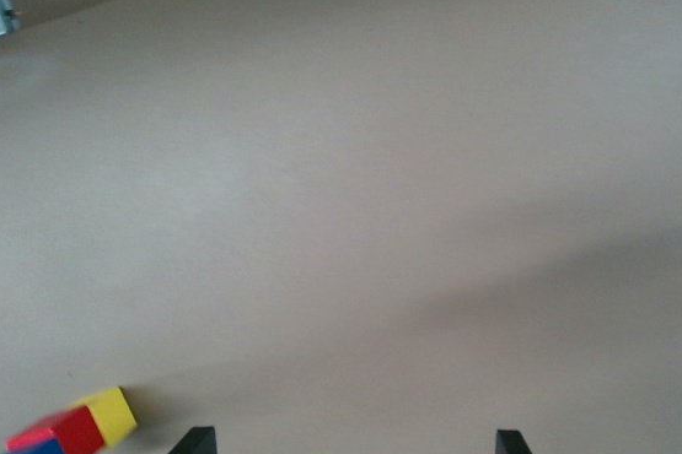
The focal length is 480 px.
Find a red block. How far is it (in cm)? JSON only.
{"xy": [74, 427], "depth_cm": 44.9}
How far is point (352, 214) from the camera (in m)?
0.483
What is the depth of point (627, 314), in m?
0.498
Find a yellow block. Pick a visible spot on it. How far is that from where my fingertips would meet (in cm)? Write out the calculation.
Where the fingertips would meet: at (361, 442), depth ≈ 16.4 cm
Yellow block: at (109, 407), depth ≈ 50.1 cm
Forward = object depth - fingertip depth = 50.1 - 16.4 = 33.7 cm
Right of the fingertips ≈ -29.0 cm
Down from the fingertips ≈ 8.8 cm
Distance = sqrt(forward^2 + right^2 + down^2) = sqrt(33.7^2 + (-29.0)^2 + 8.8^2) = 45.3 cm
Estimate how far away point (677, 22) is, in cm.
44.4
